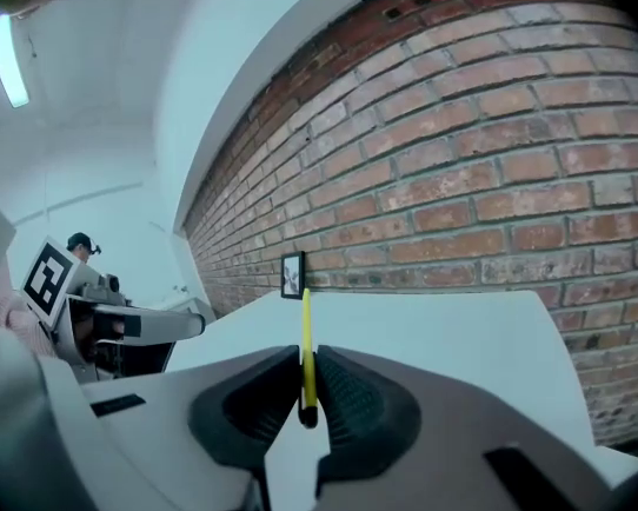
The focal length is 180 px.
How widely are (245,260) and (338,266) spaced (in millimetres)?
565

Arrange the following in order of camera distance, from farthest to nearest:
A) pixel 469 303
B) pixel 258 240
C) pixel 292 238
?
pixel 258 240 → pixel 292 238 → pixel 469 303

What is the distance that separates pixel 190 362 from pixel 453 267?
0.615 m

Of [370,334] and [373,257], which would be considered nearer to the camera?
[370,334]

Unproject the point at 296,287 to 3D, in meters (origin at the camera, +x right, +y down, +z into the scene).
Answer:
(-0.073, 0.103, 0.552)

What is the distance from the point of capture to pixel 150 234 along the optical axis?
154.1 cm

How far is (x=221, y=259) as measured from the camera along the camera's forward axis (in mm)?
1094

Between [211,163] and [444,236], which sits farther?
[211,163]

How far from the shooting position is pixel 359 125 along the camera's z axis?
1.114 feet

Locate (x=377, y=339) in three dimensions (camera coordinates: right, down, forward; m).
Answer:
(0.099, 0.141, 0.273)

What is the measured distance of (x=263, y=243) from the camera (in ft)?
2.314

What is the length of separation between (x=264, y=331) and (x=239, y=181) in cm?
62.7

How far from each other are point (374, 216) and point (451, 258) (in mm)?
182

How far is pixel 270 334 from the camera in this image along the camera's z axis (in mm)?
384

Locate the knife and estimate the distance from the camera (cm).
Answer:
(306, 339), 11.4 cm

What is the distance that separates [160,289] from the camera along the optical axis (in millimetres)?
1557

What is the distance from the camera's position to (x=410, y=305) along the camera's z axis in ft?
1.100

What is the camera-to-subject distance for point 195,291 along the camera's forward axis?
178.4 centimetres
